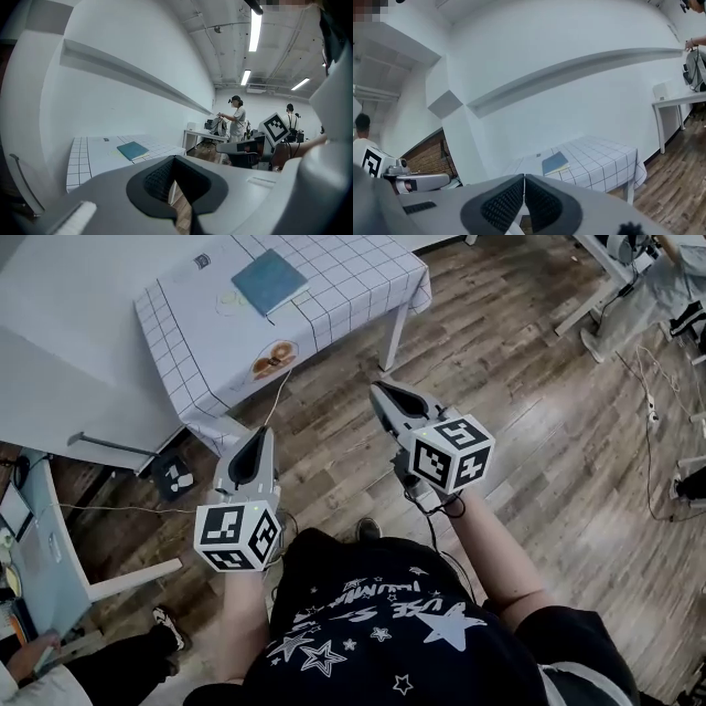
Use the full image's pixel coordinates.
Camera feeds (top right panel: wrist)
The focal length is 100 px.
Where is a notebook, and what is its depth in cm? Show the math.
Position in the image: (555, 162)
Edges: (542, 167), (566, 158)
Apparent size = sqrt((566 - 542)**2 + (167 - 158)**2) = 26 px
Actual size ~ 15.0 cm
Distance from the camera = focal length * actual size / apparent size = 100 * 15.0 / 26 = 57.7 cm
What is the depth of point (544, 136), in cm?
97.7
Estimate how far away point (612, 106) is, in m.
0.864
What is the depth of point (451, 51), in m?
0.955
